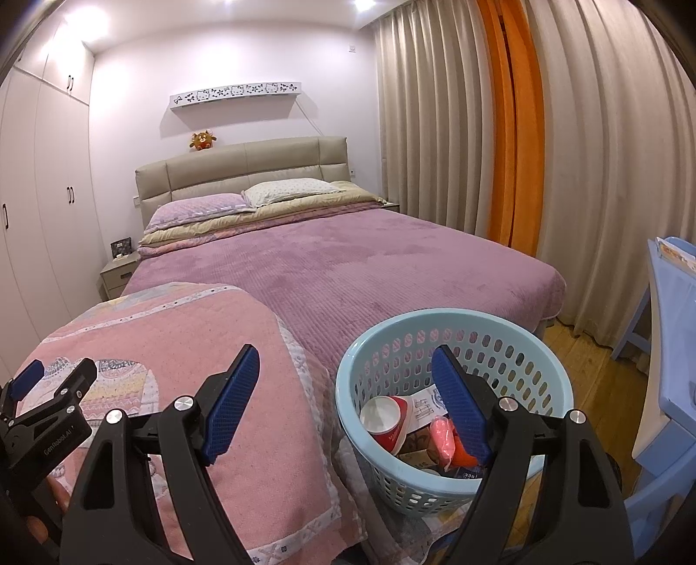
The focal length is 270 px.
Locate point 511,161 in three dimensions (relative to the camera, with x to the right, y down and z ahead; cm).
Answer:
(104.3, -77.6, 135.1)

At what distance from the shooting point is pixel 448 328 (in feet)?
1.18

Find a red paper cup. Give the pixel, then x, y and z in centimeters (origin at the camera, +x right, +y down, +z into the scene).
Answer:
[387, 422], at (4.4, 15.4, 26.5)

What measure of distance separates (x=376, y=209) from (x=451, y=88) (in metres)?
1.14

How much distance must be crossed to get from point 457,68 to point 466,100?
0.30 m

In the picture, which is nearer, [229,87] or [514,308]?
[514,308]

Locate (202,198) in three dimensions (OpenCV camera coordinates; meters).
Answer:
(-0.967, -0.556, 1.532)

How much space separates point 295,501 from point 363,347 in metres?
0.19

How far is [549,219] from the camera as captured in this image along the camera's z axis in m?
1.25

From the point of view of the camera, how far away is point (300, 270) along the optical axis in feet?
3.10

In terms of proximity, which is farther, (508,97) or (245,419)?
(508,97)

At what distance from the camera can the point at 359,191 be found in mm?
1894

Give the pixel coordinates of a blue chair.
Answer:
(670,313)

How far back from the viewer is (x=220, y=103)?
1.72 m

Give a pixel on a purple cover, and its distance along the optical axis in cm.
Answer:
(370, 270), 91.3 cm

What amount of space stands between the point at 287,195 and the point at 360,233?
0.68 metres

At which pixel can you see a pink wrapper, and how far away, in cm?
(442, 439), 25.8 cm

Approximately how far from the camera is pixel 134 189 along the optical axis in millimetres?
1632

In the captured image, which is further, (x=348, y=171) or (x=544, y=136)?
(x=348, y=171)

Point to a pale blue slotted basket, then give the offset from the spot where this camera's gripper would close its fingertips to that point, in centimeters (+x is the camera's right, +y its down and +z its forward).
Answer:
(535,348), offset (23.9, 4.8, 14.5)

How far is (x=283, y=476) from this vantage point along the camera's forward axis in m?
0.15

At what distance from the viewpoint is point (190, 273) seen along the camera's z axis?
991mm
